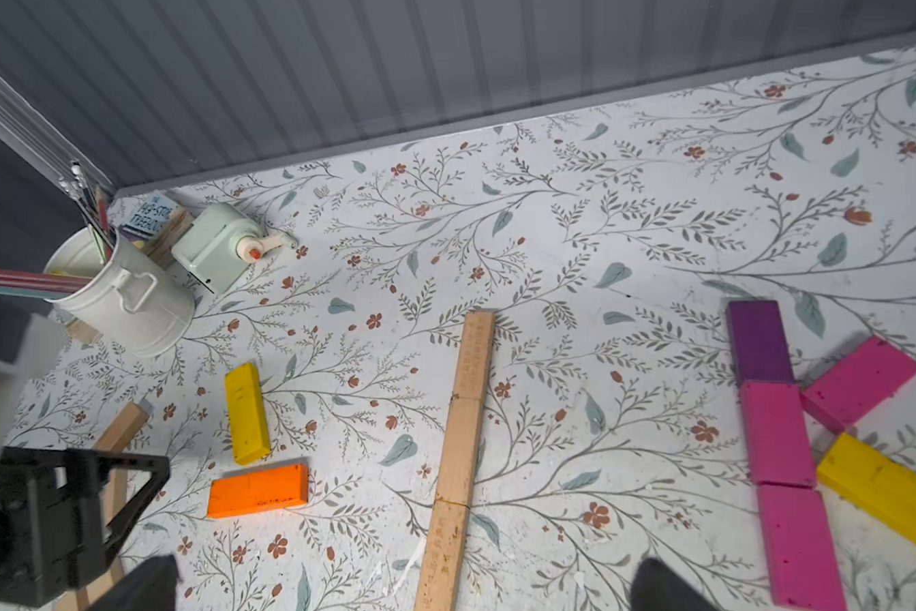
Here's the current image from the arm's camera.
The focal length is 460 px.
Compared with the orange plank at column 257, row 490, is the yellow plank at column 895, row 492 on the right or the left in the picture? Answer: right
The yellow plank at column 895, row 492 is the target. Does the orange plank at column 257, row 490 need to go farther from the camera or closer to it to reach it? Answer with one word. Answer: closer
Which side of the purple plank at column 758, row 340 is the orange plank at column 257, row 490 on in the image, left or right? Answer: left
